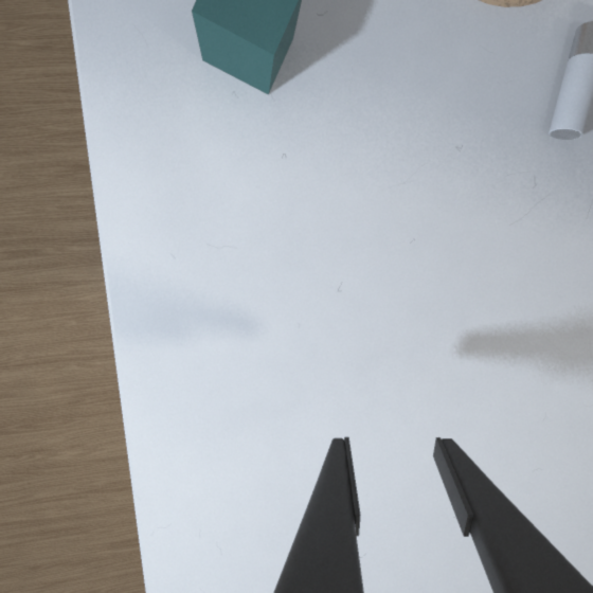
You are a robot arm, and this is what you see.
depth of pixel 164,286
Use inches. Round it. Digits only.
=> 8
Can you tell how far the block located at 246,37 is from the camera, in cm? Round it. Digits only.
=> 16
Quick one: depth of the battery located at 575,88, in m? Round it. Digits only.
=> 0.20
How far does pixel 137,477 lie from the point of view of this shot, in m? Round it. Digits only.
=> 0.21
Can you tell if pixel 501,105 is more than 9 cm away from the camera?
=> yep
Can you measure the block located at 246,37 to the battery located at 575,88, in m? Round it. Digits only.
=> 0.15
